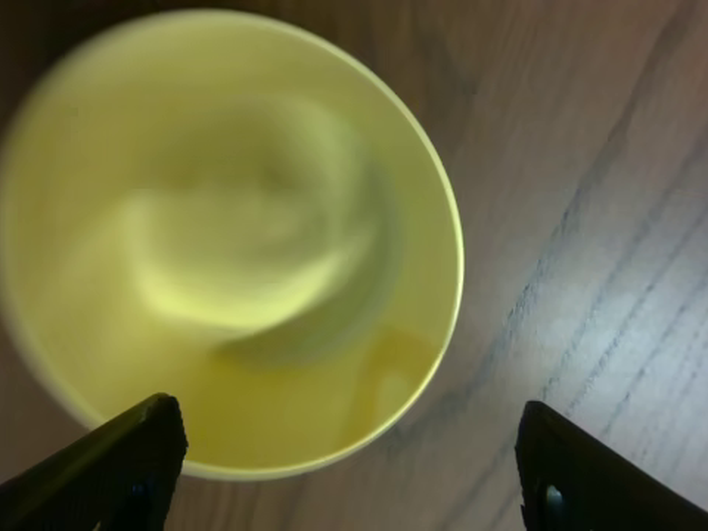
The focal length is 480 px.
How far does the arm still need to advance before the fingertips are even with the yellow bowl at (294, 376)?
6.1 centimetres.
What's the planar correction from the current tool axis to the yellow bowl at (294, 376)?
Left: 1.7 centimetres and down: 3.2 centimetres.
